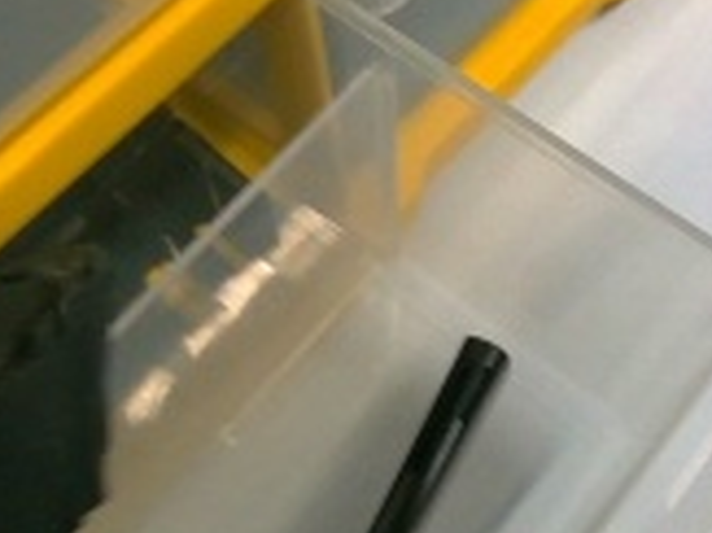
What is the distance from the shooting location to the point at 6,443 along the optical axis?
0.073 meters

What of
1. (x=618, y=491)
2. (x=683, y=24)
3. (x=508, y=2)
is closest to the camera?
(x=618, y=491)

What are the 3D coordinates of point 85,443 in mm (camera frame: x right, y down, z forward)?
(-25, 16, 88)

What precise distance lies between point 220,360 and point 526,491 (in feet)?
0.249

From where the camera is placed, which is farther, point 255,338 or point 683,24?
point 683,24

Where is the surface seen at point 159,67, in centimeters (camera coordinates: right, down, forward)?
(-2.8, -2.8, 13.6)

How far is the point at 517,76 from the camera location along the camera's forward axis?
0.810 ft

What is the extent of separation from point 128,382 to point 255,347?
3.2 cm

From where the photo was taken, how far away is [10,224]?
131 millimetres

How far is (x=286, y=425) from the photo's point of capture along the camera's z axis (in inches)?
8.93

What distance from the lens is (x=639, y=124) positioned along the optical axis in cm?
25.7

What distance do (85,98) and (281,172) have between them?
1.28 inches

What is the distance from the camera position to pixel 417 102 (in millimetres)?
158

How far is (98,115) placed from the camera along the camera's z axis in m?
0.133

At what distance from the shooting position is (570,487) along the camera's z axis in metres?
0.218

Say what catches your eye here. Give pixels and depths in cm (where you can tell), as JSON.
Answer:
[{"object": "drawer", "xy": [552, 194]}, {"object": "rod", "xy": [421, 478], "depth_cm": 18.1}]

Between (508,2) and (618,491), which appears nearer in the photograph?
(618,491)

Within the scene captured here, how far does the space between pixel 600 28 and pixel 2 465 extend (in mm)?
236
